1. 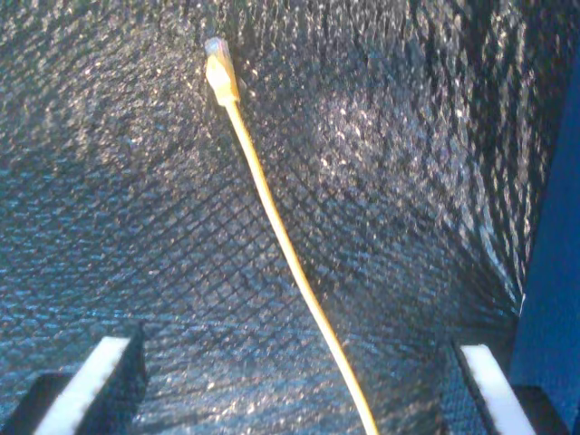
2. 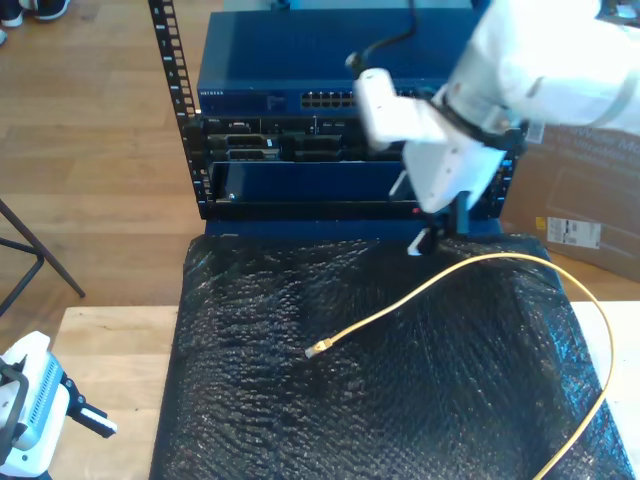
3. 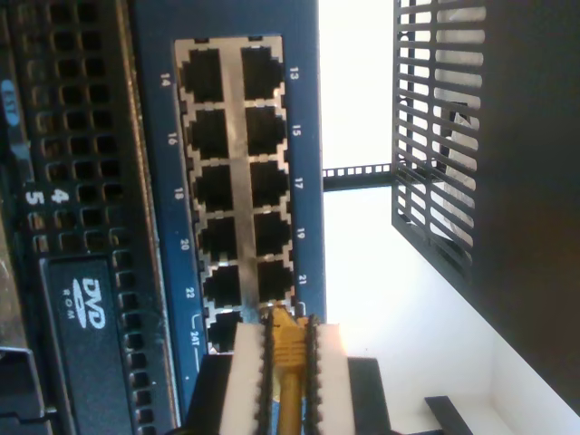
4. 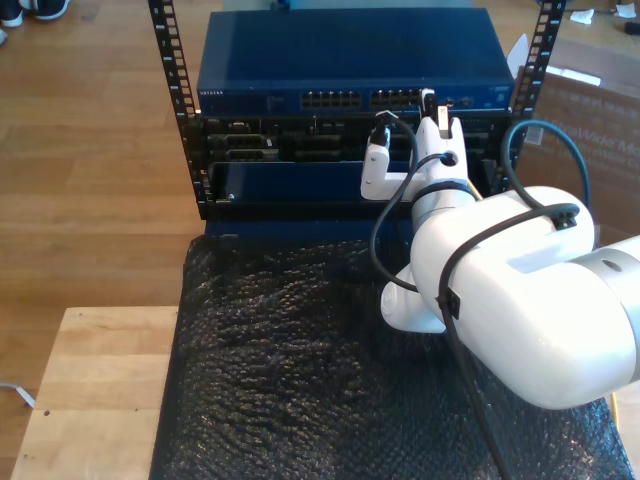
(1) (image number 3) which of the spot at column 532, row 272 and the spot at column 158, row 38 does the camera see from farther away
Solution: spot at column 532, row 272
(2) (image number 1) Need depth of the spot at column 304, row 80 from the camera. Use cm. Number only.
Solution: 32.3
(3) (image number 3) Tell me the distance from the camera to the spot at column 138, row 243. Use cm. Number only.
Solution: 13.2
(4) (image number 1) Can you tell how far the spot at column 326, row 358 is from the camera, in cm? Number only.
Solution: 34.5
